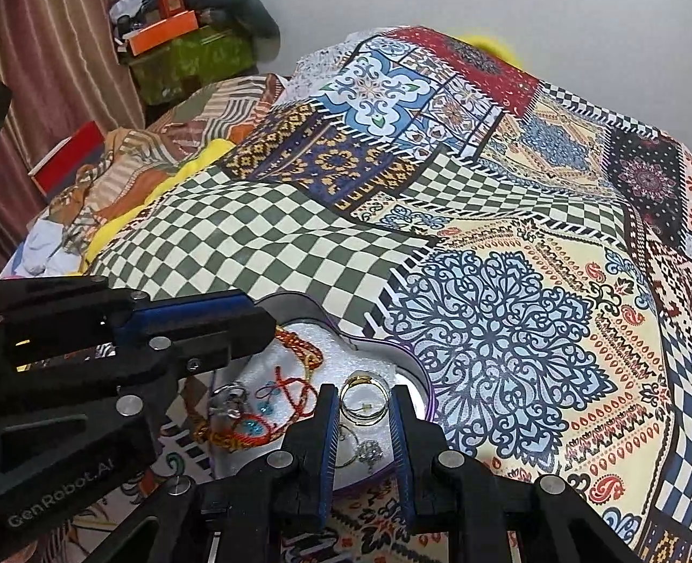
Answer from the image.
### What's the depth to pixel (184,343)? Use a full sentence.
Pixel (184,343) appears at a camera distance of 10.2 cm.

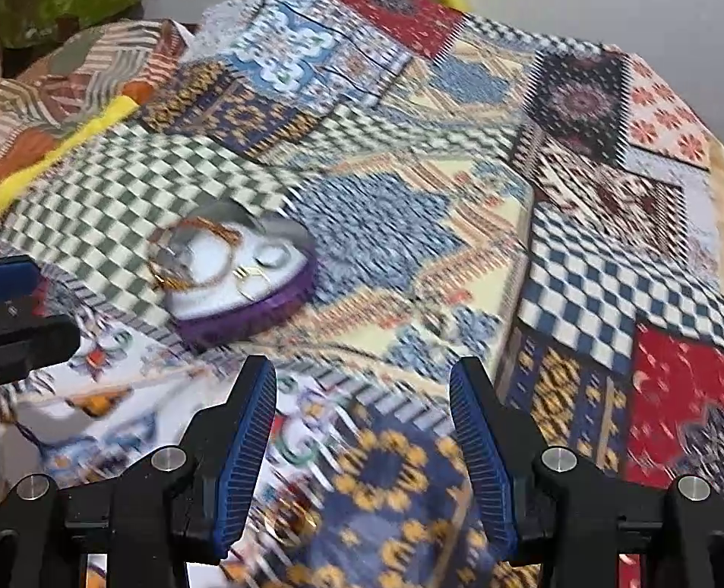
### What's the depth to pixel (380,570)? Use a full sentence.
Pixel (380,570) appears at a camera distance of 17.0 cm.

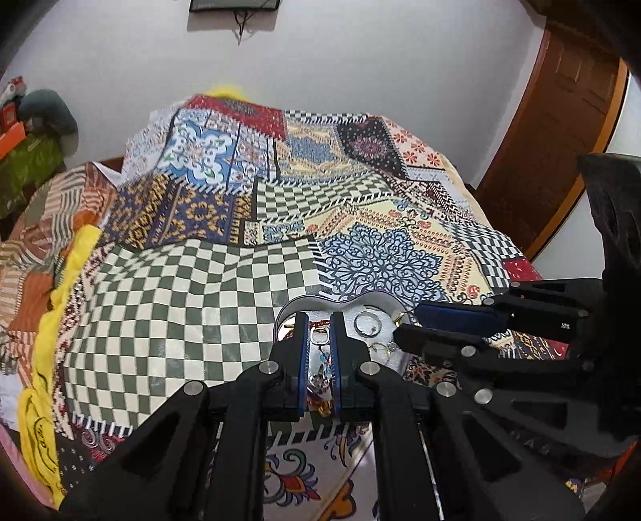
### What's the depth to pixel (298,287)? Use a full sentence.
Pixel (298,287) appears at a camera distance of 21.1 cm.

